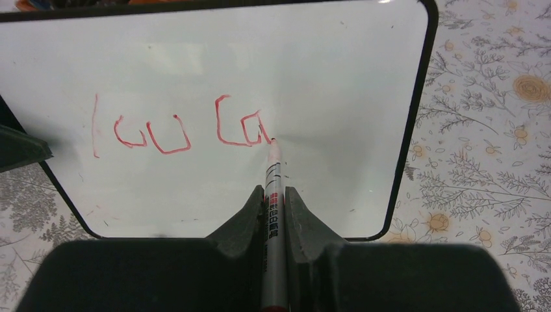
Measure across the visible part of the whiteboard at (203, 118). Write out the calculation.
True size: about 29.1 cm
Edge pixels: (16, 118), (407, 118)
Size in pixels = 407 - 16 = 391 px
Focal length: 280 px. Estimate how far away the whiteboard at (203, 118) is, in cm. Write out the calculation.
Distance = focal length * true size / size in pixels = 280 * 29.1 / 391 = 20.8 cm
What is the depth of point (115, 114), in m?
0.21
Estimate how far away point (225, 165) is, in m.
0.23
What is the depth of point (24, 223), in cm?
33.4
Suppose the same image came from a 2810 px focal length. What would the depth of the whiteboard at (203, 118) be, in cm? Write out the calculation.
Distance = focal length * true size / size in pixels = 2810 * 29.1 / 391 = 209.1 cm
